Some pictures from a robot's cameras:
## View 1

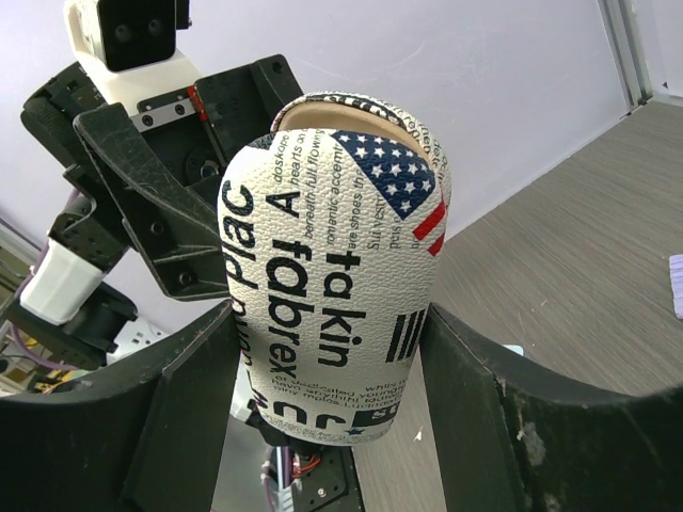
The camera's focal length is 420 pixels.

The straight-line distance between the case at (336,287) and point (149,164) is 13.5 cm.
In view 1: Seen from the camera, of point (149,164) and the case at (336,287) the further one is point (149,164).
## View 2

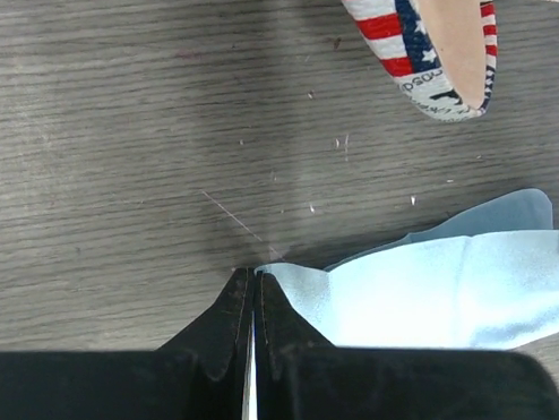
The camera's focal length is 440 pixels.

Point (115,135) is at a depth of 12.2 cm.
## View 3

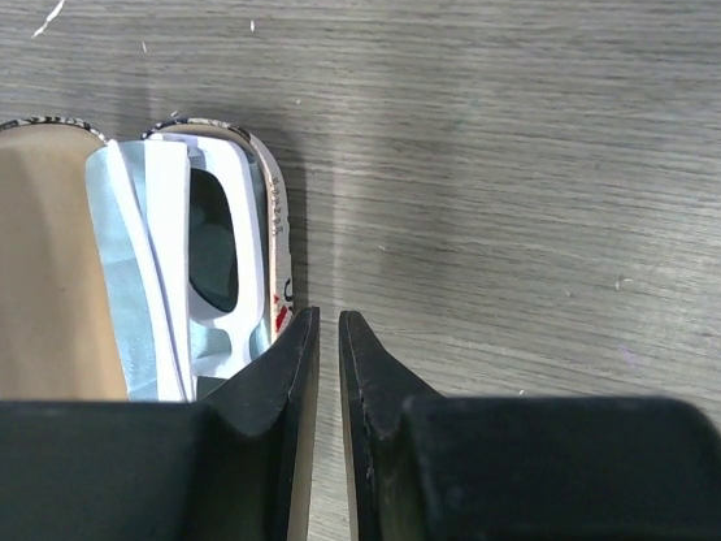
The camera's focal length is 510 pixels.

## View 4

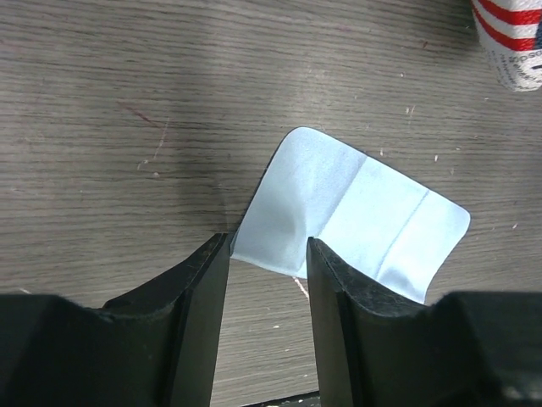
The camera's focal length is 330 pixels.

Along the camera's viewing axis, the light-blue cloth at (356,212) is 17.2 cm out.
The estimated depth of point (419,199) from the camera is 18.0 cm.
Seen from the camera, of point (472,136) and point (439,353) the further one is point (472,136).
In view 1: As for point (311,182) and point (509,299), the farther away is point (509,299).
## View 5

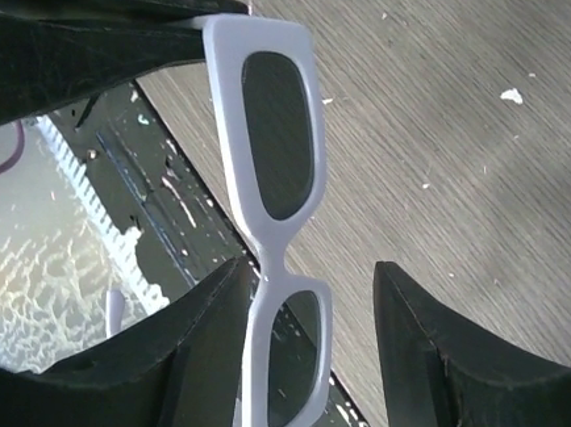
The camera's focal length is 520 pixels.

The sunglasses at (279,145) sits 15.7 cm from the camera.
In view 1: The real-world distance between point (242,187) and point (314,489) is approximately 57.5 cm.
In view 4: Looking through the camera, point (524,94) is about 17.1 cm away.
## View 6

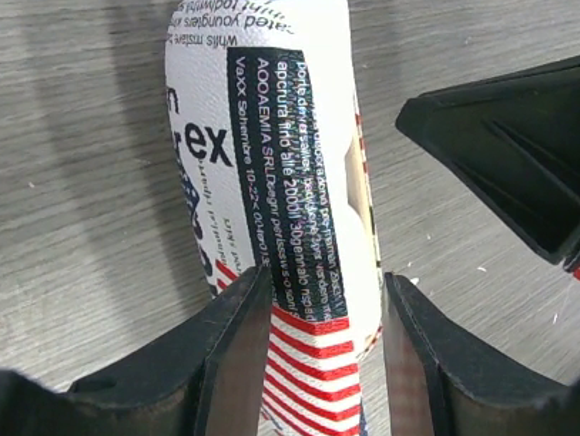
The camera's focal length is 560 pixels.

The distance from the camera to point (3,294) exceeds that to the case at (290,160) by 3.8 cm.
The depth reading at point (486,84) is 18.8 cm.
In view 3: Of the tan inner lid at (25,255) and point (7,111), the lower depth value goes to the tan inner lid at (25,255).
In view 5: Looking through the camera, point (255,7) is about 33.0 cm away.
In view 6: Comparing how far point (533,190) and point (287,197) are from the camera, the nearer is point (287,197).
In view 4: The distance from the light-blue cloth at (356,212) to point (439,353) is 13.5 cm.
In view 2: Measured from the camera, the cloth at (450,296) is 16.5 cm away.
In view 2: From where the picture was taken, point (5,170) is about 12.0 cm away.
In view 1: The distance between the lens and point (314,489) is 56.9 cm.
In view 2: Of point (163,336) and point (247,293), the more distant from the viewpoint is point (163,336).
